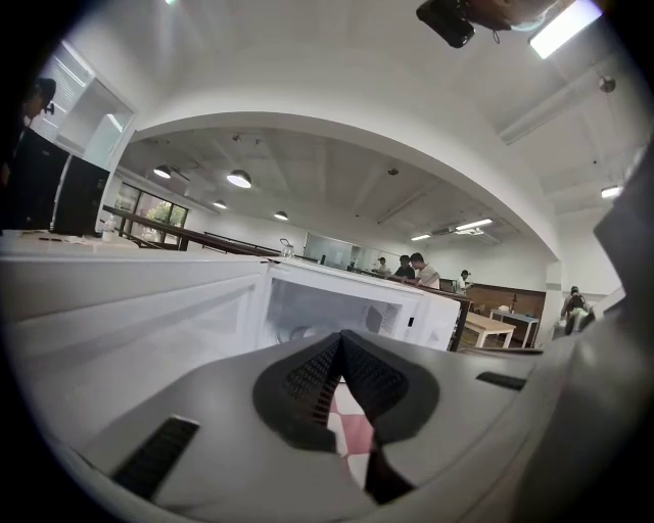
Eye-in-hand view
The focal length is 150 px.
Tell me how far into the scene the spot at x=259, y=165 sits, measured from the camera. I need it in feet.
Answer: The depth is 9.6 ft.
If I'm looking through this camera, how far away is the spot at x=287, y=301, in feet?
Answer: Estimated at 1.8 ft.
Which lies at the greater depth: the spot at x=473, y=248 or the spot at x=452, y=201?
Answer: The spot at x=473, y=248 lies farther out.
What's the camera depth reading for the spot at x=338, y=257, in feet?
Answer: The camera is 14.6 ft from the spot at x=338, y=257.
